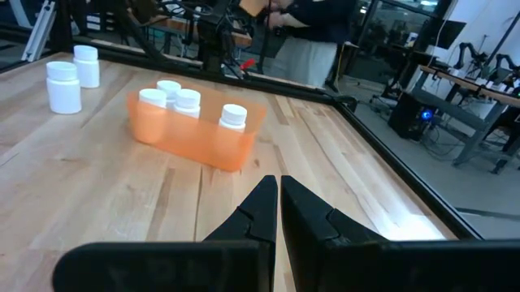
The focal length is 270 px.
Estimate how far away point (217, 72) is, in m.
0.717
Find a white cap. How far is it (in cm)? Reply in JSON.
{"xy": [62, 70], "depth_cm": 36.7}
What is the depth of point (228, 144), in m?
0.357
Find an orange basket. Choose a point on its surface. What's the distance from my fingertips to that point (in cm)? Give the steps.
Where the fingertips would meet: at (283, 189), depth: about 10.9 cm
Orange basket: at (192, 137), depth: about 36.3 cm
Forward = object depth - fingertip depth = 36.3 - 10.9 = 25.4 cm
Right of the fingertips: about -10.0 cm
Down from the fingertips: about -2.8 cm
Total distance = sqrt(forward^2 + right^2 + down^2) = sqrt(25.4^2 + (-10.0)^2 + (-2.8)^2) = 27.4 cm
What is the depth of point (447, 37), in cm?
335.9
